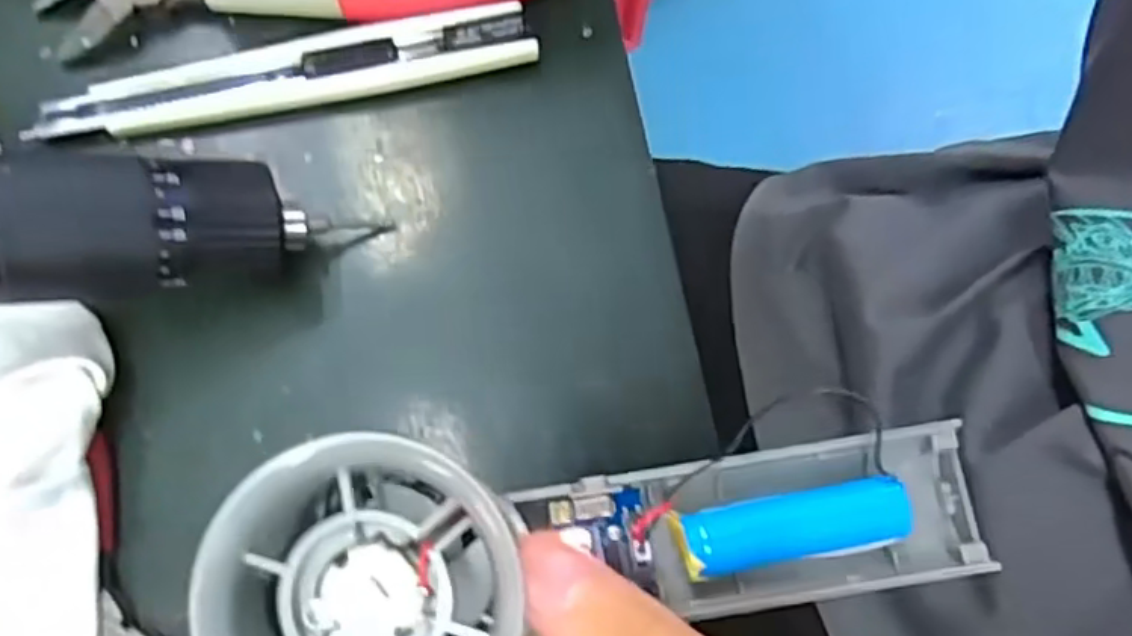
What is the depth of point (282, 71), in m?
0.246
